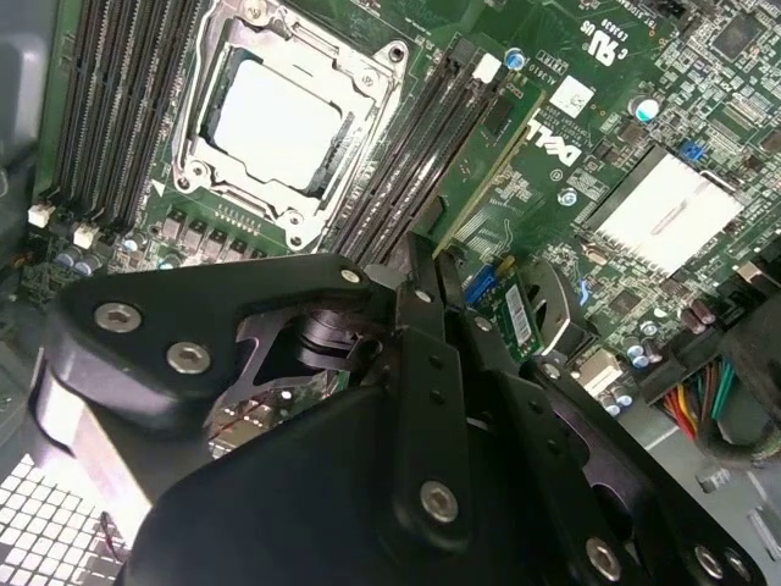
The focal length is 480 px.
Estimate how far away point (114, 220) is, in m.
0.226
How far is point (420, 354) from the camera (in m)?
0.093
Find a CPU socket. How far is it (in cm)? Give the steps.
Position in the image: (281, 121)
Opposite edges: (183, 93), (368, 153)
Apparent size = sqrt((368 - 183)^2 + (153 - 93)^2) = 194 px
True size: about 7.8 cm
Distance = focal length * true size / apparent size = 480 * 7.8 / 194 = 19.3 cm
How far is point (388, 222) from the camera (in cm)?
22.1
